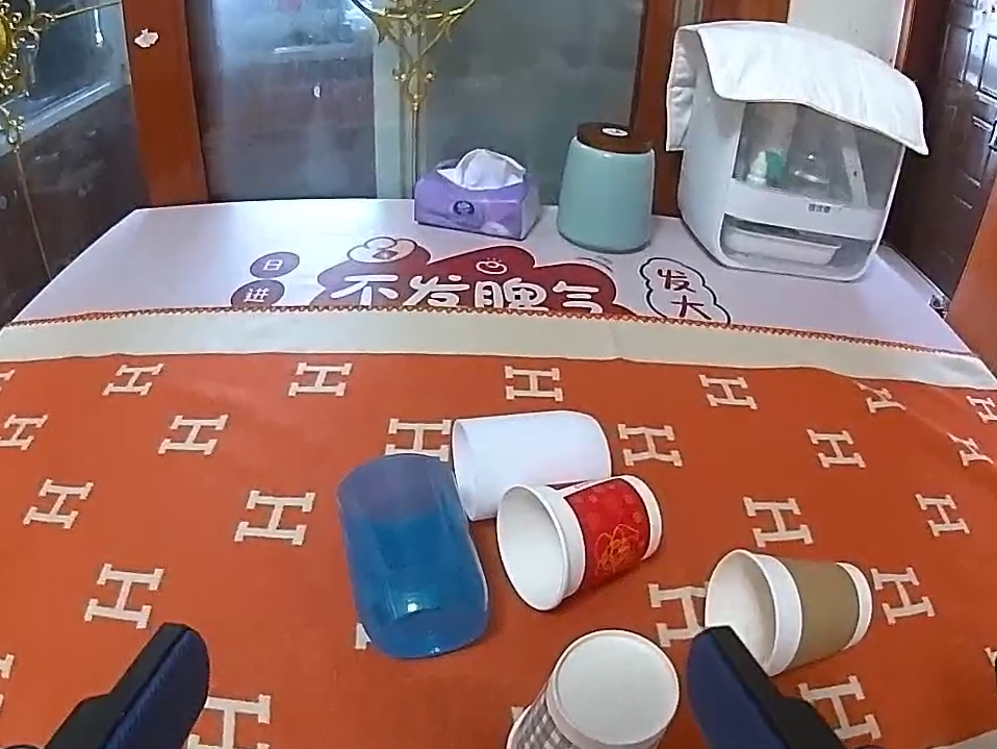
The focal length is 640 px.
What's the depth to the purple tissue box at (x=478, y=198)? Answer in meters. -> ~0.723 m
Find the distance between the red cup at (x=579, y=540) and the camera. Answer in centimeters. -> ~33.4 cm
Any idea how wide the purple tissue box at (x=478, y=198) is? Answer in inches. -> ~5.9 in
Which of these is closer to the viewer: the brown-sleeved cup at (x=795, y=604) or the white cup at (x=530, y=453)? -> the brown-sleeved cup
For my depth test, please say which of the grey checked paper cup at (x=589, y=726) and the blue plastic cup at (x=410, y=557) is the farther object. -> the blue plastic cup
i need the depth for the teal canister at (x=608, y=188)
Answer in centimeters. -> ~67.4 cm
